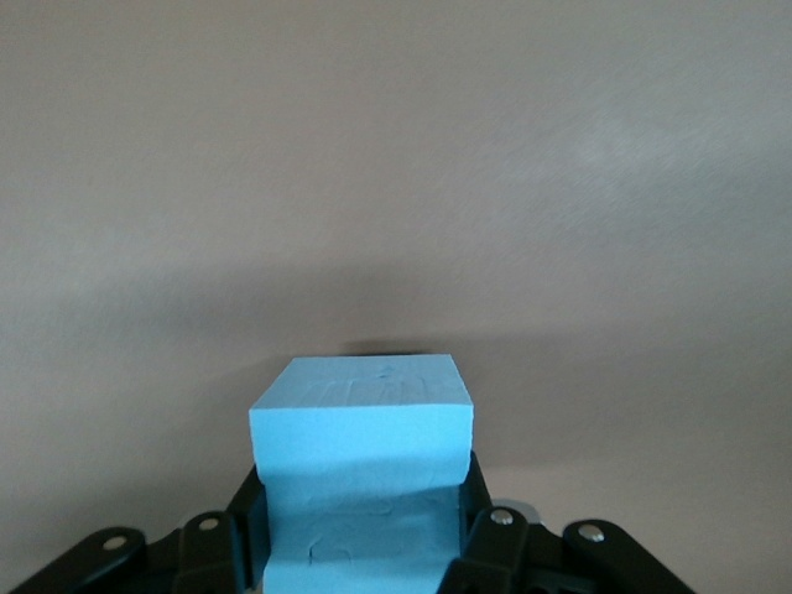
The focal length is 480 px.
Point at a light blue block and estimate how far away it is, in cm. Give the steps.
Location: (364, 438)
Edge pixels: (259, 474), (465, 474)
Span in pixels = 465 - 259 = 206 px
True span ≈ 5.8 cm
Depth = focal length × true span / span in pixels = 480 × 5.8 / 206 = 13.5 cm
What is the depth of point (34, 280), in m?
0.214
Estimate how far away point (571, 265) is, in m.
0.205
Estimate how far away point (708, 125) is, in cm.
19.7
